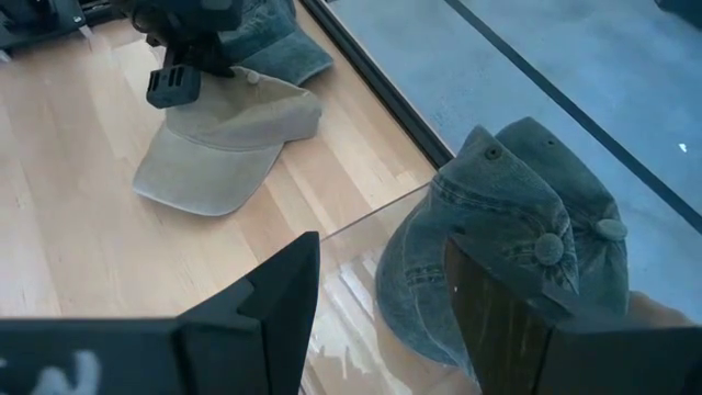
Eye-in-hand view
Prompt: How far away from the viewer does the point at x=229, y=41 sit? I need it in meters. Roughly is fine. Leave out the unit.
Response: 0.46

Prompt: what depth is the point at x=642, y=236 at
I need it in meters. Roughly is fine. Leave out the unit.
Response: 1.41

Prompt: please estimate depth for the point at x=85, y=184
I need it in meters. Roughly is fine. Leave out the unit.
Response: 0.41

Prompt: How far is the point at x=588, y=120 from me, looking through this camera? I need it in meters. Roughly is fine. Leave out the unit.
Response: 1.65

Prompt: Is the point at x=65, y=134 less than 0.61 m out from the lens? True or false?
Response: True

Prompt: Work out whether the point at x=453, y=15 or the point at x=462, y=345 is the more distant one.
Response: point at x=453, y=15

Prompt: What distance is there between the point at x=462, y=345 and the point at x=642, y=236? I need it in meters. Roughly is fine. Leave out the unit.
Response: 1.61

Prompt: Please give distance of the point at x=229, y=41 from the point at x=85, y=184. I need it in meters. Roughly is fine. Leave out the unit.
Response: 0.25

